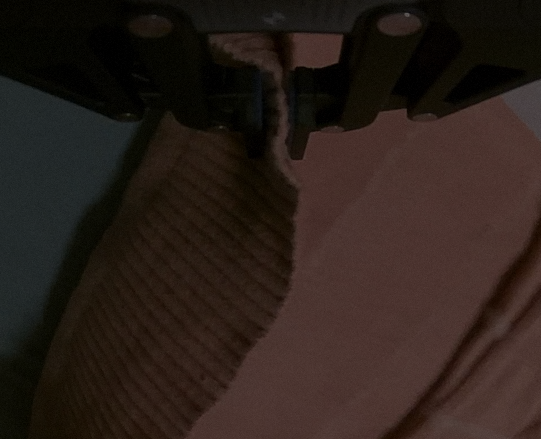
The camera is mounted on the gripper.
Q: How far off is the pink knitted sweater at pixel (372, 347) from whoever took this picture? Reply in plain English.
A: Estimated at 27.4 cm.
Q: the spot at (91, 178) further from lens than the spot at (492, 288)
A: No
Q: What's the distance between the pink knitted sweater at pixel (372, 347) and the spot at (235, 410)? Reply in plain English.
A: ~10.4 cm
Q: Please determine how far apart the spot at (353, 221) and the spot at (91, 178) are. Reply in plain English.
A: Straight line: 15.6 cm.
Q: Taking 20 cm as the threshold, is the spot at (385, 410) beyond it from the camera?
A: Yes
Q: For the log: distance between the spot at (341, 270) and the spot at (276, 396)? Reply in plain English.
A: Somewhere around 9.9 cm.
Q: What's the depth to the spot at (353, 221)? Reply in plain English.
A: Close to 25.2 cm.
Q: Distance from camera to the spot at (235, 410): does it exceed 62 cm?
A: No
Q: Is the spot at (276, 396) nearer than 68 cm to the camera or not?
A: Yes
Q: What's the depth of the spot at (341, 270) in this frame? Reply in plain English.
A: Somewhere near 25.9 cm.
